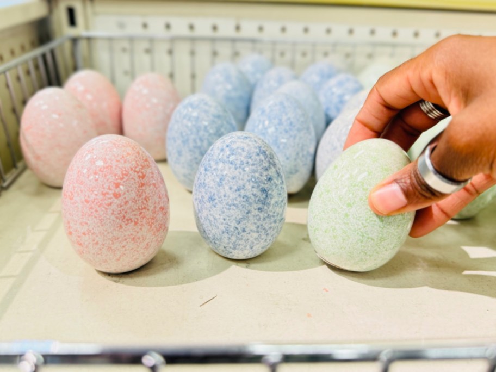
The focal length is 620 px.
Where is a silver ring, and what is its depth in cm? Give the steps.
Position in the image: (436, 175)
Edges: (419, 157), (455, 192)
Apparent span = sqrt((455 - 419)**2 + (192 - 157)**2) = 50 px
Actual span ~ 2.2 cm
Distance = focal length * actual span / apparent span = 620 * 2.2 / 50 = 27.3 cm
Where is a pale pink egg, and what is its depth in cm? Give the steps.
Position in the image: (115, 204)
Edges: (106, 134), (122, 271)
Apparent span = sqrt((122 - 106)**2 + (271 - 134)**2) = 138 px
Actual span ~ 6.7 cm
Distance = focal length * actual span / apparent span = 620 * 6.7 / 138 = 30.1 cm
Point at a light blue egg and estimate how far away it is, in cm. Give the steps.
Position in the image: (239, 196)
Edges: (238, 259), (240, 131)
Apparent span = sqrt((240 - 238)**2 + (259 - 131)**2) = 128 px
Actual span ~ 6.5 cm
Distance = focal length * actual span / apparent span = 620 * 6.5 / 128 = 31.5 cm
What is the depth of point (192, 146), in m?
0.381
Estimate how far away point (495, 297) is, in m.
0.316
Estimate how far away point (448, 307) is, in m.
0.308
